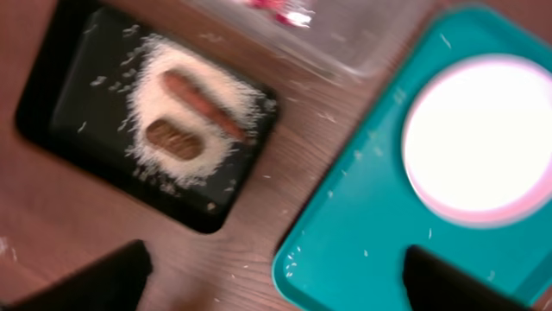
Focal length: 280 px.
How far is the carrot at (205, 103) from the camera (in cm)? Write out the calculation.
Physical span ≈ 11.0 cm
Endpoints: (163, 74), (244, 131)
Apparent span = √((244 - 163)² + (131 - 74)²) = 99 px
Depth = focal length · physical span / apparent span = 280 · 11.0 / 99 = 31.1 cm
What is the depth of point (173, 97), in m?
0.34
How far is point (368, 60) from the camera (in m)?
0.33
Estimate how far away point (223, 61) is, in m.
0.33
